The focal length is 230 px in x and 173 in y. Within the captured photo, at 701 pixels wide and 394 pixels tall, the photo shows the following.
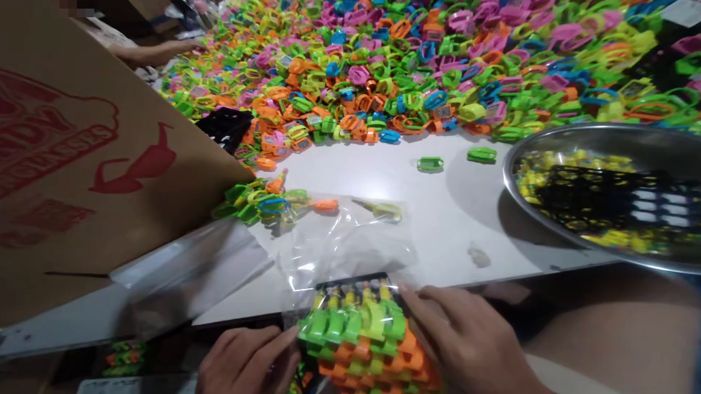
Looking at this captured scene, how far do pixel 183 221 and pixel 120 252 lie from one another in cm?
14.2

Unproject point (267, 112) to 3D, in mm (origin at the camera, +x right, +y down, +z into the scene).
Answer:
(-236, -317, 635)

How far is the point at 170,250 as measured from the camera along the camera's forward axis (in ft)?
1.641

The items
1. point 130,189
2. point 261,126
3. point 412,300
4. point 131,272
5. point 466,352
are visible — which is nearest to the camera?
point 466,352

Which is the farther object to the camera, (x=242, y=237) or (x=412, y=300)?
(x=242, y=237)

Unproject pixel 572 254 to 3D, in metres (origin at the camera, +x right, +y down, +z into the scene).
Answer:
(0.378, 0.130, 0.393)

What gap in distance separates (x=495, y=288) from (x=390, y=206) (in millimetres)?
527

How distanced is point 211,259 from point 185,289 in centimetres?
8.4

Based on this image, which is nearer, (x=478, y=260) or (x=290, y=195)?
(x=478, y=260)

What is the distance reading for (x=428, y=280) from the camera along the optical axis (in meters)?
0.388

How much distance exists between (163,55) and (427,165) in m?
1.546

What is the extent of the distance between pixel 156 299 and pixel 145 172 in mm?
333

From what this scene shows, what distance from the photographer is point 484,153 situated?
0.537 metres

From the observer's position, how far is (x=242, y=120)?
0.572 metres

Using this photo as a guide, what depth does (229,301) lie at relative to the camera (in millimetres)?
420

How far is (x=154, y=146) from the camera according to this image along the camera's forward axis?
1.217ft

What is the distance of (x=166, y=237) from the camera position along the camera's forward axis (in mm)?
509

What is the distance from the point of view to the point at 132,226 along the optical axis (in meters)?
0.446

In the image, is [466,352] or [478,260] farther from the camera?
[478,260]

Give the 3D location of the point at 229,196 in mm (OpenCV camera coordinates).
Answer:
(-288, -3, 531)

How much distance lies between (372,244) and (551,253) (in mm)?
307

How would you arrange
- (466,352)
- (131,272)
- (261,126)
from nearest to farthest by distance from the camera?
(466,352), (131,272), (261,126)

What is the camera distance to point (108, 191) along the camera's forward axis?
1.238ft
